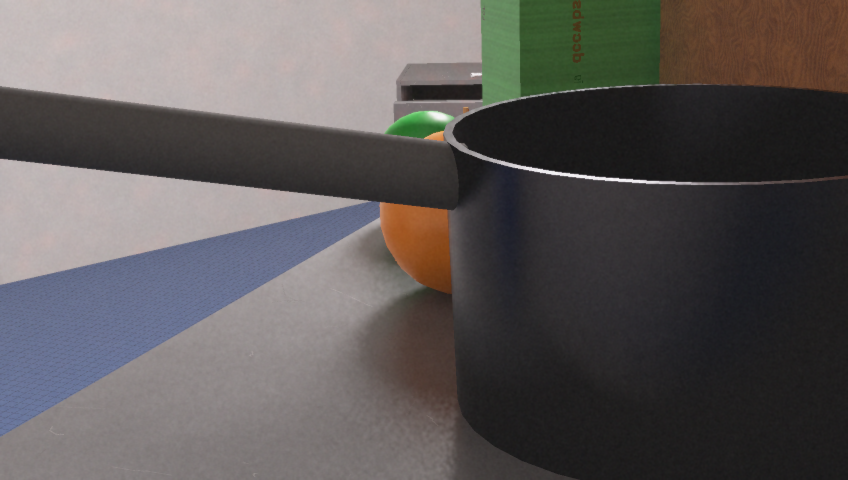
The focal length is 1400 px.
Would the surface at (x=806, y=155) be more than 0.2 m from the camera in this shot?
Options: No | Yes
Yes

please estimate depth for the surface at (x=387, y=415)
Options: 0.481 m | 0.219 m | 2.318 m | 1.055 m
0.481 m

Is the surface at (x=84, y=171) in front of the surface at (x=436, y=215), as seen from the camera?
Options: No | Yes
No

